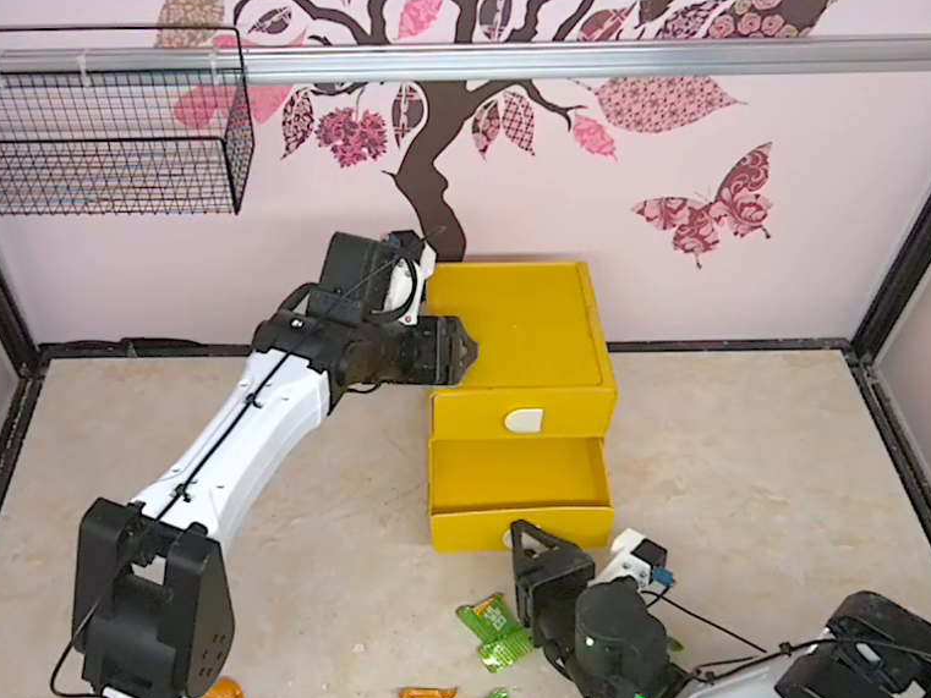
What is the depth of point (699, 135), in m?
1.033
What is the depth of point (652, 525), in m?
1.072
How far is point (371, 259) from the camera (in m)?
0.750
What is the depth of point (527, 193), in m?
1.112
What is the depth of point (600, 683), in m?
0.747
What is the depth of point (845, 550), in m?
1.027
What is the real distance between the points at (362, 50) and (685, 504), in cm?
64.3
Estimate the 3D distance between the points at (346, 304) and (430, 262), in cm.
16.1
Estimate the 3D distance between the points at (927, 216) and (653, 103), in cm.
38.3
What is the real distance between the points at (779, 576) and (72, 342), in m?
0.977
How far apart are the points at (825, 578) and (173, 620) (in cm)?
76.0
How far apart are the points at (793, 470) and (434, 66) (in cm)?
65.1
